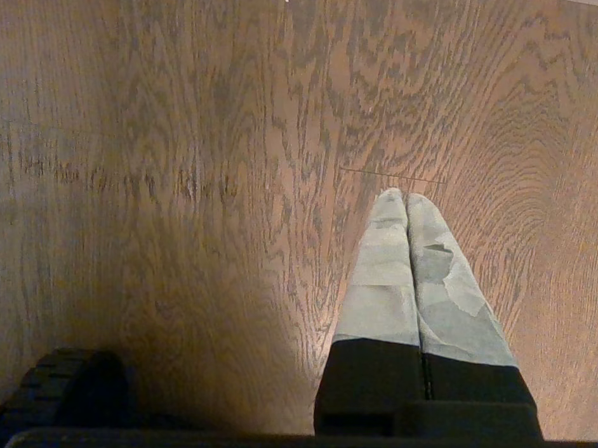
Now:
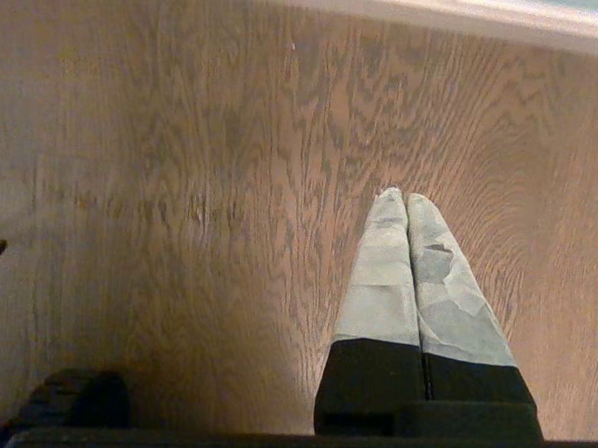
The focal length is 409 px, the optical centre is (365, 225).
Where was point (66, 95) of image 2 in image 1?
[35, 57]
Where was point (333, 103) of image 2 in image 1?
[332, 66]
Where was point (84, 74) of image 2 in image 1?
[53, 33]
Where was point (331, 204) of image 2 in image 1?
[331, 179]
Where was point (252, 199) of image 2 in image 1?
[246, 172]
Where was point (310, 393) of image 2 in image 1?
[310, 372]
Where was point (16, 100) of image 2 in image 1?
out of view
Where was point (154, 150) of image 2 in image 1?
[137, 119]
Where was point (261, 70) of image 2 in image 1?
[251, 28]
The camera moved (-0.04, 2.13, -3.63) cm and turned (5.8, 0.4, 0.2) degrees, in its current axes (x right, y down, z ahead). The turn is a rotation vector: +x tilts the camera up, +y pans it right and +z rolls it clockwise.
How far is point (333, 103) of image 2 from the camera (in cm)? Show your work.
In image 1: (332, 66)
Lens distortion: small
Corrected for the turn = (332, 66) rotated by (-5.8, -0.4, -0.2) degrees = (330, 112)
Disparity in y = 112 − 103 = 9 px, too small to triangulate
Depth ≈ 52.2 cm
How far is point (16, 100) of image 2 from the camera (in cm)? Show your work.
In image 1: out of view, so can't triangulate
Depth ≈ 50.8 cm
